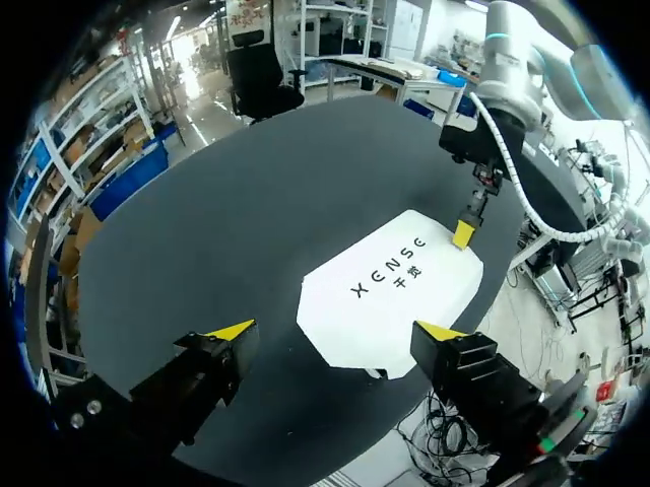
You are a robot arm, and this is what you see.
What is the depth value of the box at pixel (391, 295) (centimetres)? Round it. Digits only.
Answer: 23
Which one is farther, camera-wise: the spot at (161, 170) or the spot at (192, 290)?
Answer: spot at (161, 170)
I'd like the distance from the camera to the spot at (486, 121). Measure in centimetres. Round it. Digits only.
Answer: 17
Distance of the spot at (388, 73) from the lens (centimetres)? Round it. Digits only.
Answer: 98
